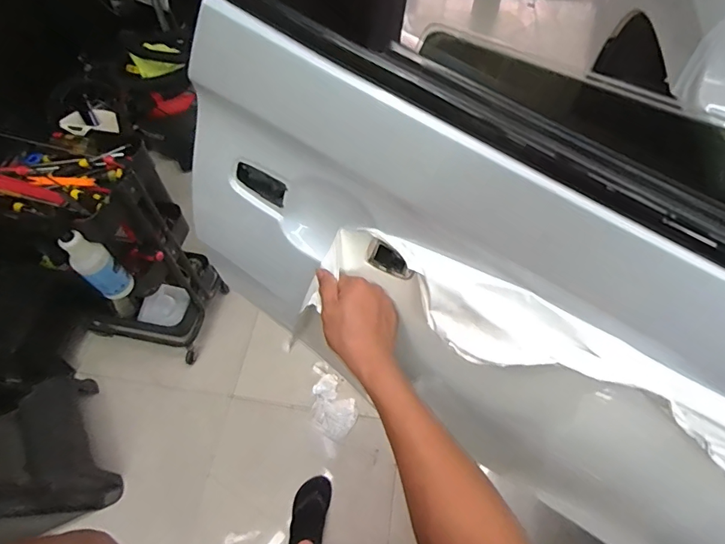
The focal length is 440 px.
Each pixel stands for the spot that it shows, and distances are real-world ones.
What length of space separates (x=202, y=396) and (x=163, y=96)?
1.329 meters

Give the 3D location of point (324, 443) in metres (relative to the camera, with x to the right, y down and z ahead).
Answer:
(-0.129, 0.580, 1.499)

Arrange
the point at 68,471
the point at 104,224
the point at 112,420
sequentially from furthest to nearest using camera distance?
the point at 112,420
the point at 68,471
the point at 104,224

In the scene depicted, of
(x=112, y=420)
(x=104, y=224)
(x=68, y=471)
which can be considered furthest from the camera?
(x=112, y=420)

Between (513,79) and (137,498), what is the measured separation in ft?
6.069

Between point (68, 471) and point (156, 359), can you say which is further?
point (156, 359)

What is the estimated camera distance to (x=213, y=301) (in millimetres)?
1802

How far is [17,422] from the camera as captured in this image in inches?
61.25

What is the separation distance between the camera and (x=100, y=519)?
4.538 ft

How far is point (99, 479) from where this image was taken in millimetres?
1393

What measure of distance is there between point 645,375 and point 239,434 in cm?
141.5

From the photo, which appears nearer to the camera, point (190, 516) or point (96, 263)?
point (96, 263)

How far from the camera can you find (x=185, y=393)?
1651mm

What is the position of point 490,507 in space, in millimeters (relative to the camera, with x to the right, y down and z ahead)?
(106, 196, 369)

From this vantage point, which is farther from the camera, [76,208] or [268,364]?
[268,364]

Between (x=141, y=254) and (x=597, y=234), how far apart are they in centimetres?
126.6

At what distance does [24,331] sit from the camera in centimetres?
157.2

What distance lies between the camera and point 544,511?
49.04 inches

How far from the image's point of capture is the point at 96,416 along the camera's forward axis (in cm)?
157.8

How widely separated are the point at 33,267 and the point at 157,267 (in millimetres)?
620

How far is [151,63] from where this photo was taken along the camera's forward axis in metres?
1.920

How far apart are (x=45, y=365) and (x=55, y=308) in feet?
0.759

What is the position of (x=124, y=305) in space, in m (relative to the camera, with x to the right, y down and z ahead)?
(-0.842, 0.120, 1.572)
